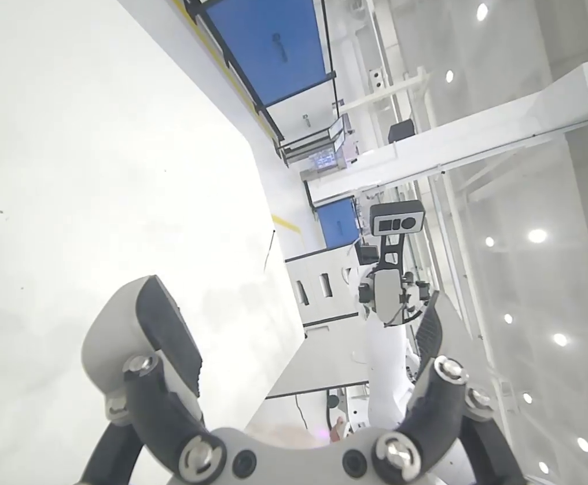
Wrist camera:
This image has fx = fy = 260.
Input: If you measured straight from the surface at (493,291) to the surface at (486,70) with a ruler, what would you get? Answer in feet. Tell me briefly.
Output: Straight line: 9.9ft.
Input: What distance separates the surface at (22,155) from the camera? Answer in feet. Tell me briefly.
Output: Close to 0.6ft.
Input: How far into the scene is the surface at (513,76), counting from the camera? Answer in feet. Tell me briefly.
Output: The depth is 9.8ft.
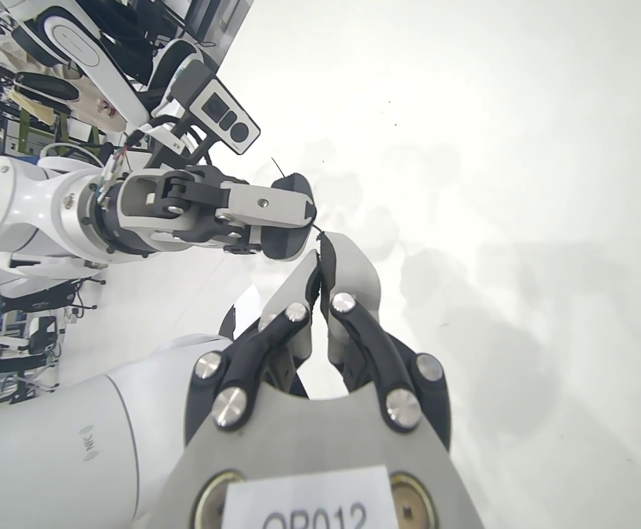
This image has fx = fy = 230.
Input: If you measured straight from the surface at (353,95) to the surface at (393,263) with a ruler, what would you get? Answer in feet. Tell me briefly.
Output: Straight line: 0.6ft.
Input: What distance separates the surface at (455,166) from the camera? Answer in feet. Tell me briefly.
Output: Close to 0.6ft.
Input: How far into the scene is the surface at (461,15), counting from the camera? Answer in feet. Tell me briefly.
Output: The depth is 0.6ft.
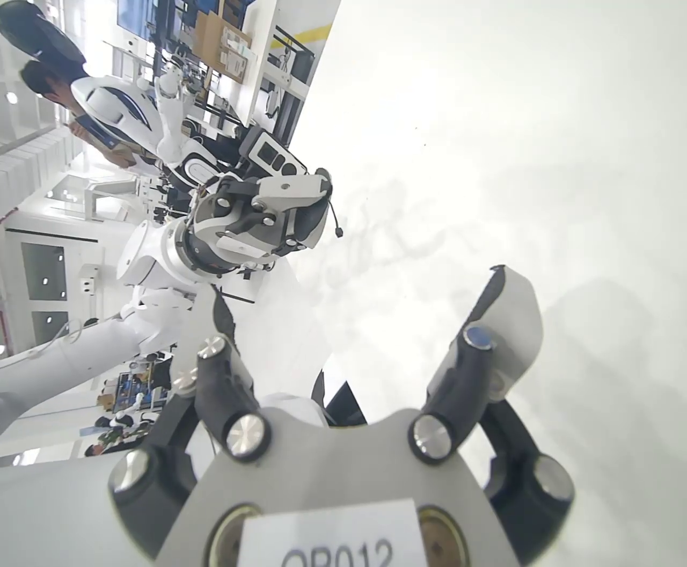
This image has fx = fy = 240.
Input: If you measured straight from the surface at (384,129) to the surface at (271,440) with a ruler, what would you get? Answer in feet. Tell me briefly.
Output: Straight line: 1.1ft.
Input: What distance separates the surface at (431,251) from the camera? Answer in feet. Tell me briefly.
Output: Close to 0.8ft.
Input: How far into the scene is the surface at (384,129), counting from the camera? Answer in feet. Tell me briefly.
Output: The depth is 1.0ft.
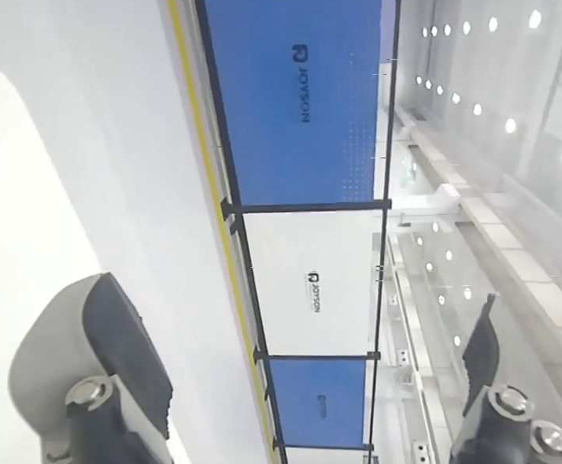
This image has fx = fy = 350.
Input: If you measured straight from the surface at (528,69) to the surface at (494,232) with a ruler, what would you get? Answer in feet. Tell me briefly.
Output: Straight line: 6.4ft.
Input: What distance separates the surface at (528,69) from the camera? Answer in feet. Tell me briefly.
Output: Close to 13.6ft.
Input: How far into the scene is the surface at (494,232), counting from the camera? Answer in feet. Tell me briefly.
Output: The depth is 14.9ft.
